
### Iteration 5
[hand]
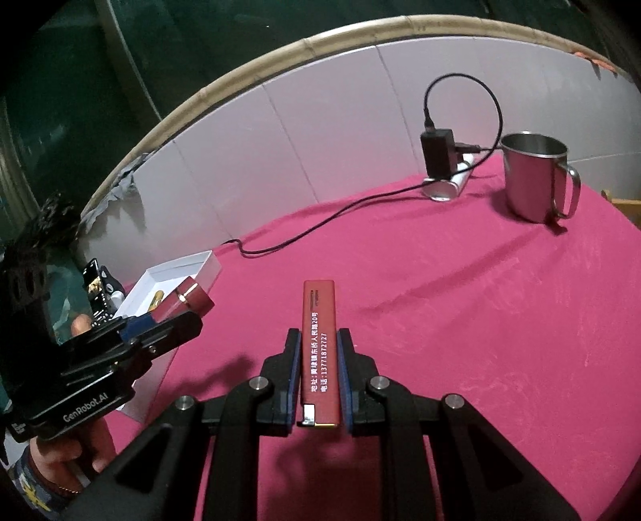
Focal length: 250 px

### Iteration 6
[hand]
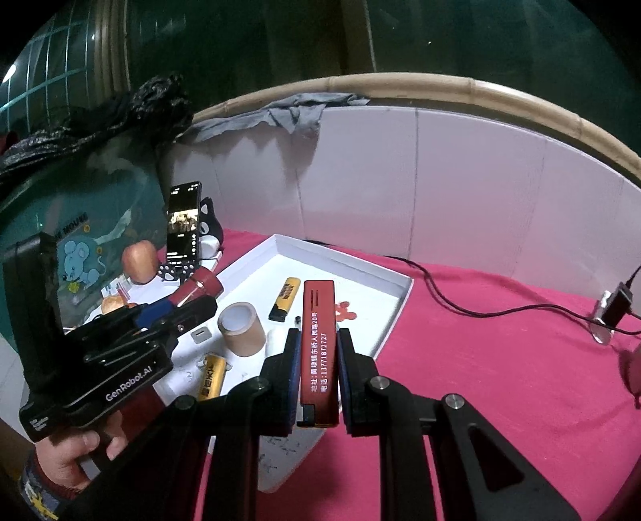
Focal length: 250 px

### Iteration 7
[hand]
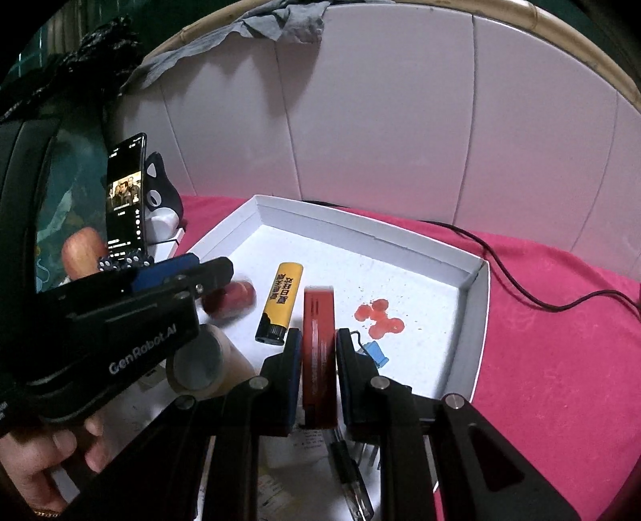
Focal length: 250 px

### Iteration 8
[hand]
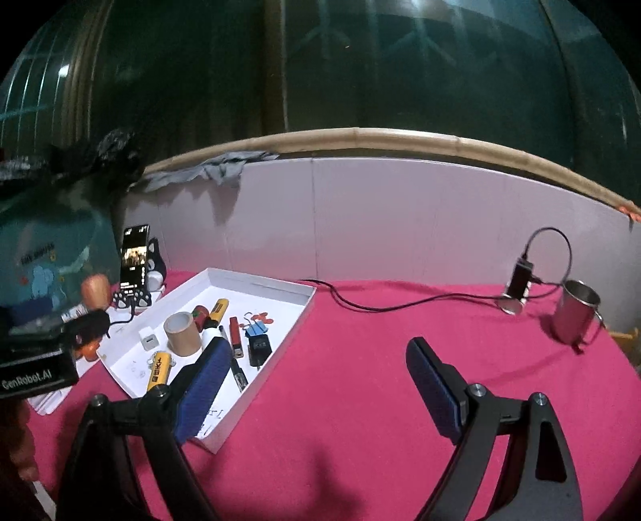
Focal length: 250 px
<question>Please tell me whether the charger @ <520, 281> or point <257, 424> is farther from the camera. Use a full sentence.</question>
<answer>In this photo, of the charger @ <520, 281> and point <257, 424>, the more distant one is the charger @ <520, 281>.</answer>
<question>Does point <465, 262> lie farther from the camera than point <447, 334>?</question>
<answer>Yes.</answer>
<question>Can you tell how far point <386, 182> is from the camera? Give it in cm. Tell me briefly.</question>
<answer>Point <386, 182> appears at a camera distance of 41.5 centimeters.</answer>
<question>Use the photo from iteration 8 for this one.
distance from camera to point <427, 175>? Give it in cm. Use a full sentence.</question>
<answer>From where the picture was taken, point <427, 175> is about 39.6 centimeters away.</answer>
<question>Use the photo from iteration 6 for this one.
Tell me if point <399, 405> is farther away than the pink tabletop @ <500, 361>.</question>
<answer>No.</answer>
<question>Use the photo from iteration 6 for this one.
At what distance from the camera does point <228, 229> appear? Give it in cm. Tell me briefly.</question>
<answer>Point <228, 229> has a depth from the camera of 54.0 centimeters.</answer>
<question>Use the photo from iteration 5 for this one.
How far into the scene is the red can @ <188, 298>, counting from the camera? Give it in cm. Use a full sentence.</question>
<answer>The range from the camera to the red can @ <188, 298> is 14.6 centimeters.</answer>
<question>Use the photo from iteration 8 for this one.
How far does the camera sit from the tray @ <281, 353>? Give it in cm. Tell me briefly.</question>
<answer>The depth of the tray @ <281, 353> is 31.5 centimeters.</answer>
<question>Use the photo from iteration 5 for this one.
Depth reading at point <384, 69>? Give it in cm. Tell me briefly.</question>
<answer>Point <384, 69> is at a depth of 28.6 centimeters.</answer>
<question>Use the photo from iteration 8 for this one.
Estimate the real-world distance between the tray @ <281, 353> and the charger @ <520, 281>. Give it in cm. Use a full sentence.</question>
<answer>Between the tray @ <281, 353> and the charger @ <520, 281>, the distance is 42.3 centimeters.</answer>
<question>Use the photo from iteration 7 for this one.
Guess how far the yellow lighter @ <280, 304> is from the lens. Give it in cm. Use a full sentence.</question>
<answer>Measured from the camera, the yellow lighter @ <280, 304> is 19.7 centimeters away.</answer>
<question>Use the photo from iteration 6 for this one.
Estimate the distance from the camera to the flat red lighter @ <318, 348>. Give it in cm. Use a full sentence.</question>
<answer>Along the camera's viewing axis, the flat red lighter @ <318, 348> is 11.3 centimeters out.</answer>
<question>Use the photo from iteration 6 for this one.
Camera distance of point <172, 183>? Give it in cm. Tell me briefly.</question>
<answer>From the lens, point <172, 183> is about 52.9 centimeters away.</answer>
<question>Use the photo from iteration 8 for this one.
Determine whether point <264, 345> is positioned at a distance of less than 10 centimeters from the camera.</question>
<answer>No.</answer>
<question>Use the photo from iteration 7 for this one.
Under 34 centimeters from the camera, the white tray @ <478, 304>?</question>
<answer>Yes.</answer>
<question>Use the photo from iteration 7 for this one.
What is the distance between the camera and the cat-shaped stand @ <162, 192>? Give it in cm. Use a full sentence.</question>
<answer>From where the picture was taken, the cat-shaped stand @ <162, 192> is about 25.7 centimeters away.</answer>
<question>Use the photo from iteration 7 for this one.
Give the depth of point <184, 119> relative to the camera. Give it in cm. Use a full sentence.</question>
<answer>Relative to the camera, point <184, 119> sits at a depth of 26.2 centimeters.</answer>
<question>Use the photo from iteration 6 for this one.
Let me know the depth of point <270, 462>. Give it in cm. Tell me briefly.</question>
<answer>The distance between the lens and point <270, 462> is 18.2 centimeters.</answer>
